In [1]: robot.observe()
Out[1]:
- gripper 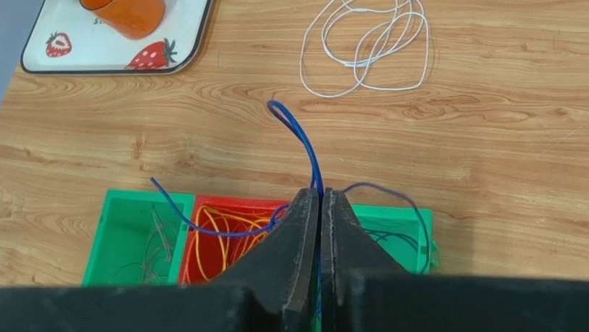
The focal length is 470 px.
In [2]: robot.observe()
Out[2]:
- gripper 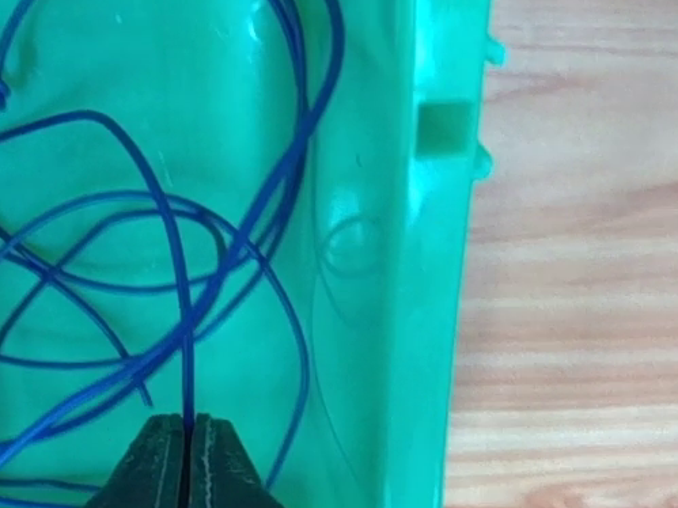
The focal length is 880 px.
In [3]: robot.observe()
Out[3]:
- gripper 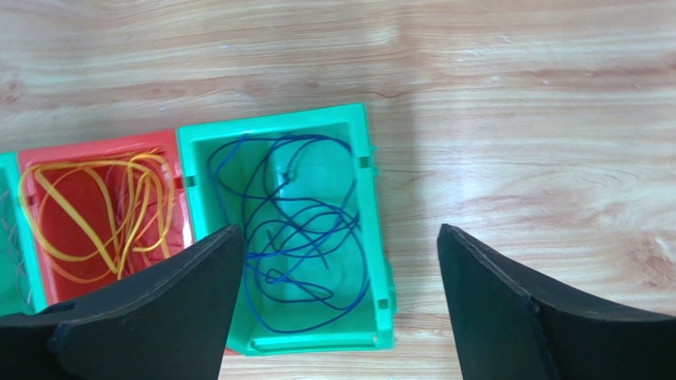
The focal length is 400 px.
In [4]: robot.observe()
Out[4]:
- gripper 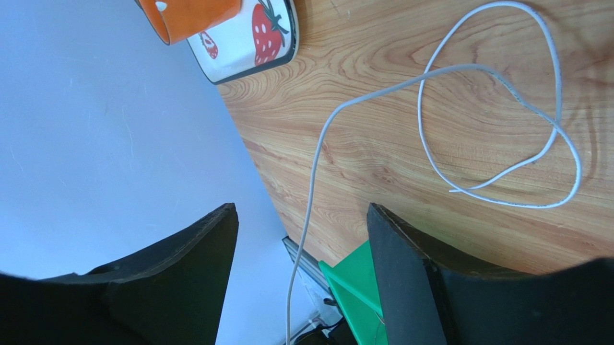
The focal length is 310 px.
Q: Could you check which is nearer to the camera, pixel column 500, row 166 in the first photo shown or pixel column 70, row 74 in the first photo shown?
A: pixel column 500, row 166 in the first photo shown
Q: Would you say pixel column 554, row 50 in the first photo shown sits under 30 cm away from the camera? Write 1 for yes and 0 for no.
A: 0
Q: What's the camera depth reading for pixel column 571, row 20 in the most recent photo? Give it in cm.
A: 11.9
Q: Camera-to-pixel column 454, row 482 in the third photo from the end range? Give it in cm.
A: 23.8
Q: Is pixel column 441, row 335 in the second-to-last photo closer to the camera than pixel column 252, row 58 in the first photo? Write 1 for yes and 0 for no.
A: 1
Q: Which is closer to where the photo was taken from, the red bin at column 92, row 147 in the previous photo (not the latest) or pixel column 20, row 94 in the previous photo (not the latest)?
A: red bin at column 92, row 147 in the previous photo (not the latest)
